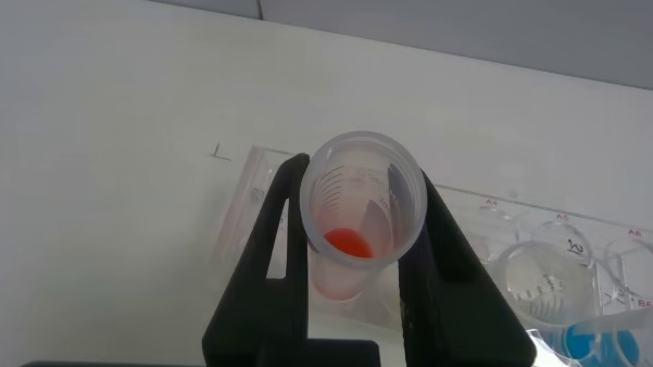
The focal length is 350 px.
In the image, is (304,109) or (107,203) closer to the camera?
(107,203)

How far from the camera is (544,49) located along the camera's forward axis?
30.9 centimetres

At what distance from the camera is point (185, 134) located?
0.948 feet

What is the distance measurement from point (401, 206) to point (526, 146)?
242 mm

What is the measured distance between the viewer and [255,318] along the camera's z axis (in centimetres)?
6.9

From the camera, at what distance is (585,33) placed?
0.289 metres

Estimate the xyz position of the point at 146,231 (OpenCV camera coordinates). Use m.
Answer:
(-0.130, 0.035, 0.252)

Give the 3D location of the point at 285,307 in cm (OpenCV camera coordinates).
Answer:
(-0.8, 2.5, 7.1)

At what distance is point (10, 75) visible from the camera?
31.1 cm

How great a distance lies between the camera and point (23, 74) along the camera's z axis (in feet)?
1.023

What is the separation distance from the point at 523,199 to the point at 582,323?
0.327ft

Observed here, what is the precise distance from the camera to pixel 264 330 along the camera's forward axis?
0.067m

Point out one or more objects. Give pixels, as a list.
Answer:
- clear tube rack (247, 203)

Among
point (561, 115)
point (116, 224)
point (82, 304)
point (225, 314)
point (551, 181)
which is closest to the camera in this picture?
point (225, 314)

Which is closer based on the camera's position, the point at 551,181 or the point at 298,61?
the point at 551,181

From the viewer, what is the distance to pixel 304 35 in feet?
1.109

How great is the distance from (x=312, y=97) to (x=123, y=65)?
178 mm

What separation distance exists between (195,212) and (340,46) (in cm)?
20.2
